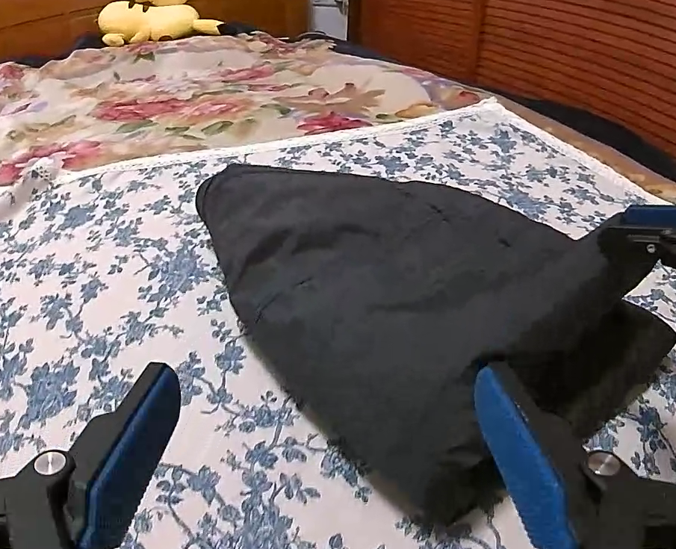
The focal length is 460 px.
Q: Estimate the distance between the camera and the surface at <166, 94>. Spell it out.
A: One hundred four centimetres
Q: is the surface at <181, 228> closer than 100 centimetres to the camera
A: Yes
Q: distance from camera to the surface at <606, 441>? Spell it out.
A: Twenty-six centimetres
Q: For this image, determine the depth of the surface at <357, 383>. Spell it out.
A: Twenty-seven centimetres
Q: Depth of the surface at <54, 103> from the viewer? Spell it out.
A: Ninety-seven centimetres
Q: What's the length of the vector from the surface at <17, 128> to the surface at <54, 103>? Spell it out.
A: Twenty centimetres
